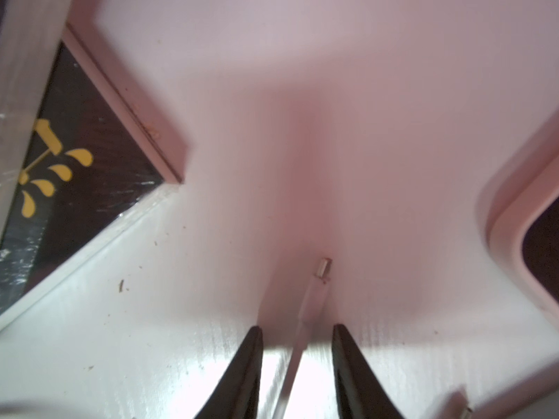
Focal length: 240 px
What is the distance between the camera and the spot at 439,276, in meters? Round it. 0.10 m.
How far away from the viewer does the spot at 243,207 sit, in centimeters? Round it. The camera is 10 cm from the spot at 243,207.
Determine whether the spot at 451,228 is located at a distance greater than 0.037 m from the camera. Yes.
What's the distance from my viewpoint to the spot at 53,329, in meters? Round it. 0.11 m or so.
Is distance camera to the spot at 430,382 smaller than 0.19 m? Yes.
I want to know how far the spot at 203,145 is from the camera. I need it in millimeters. Its depth is about 96 mm.
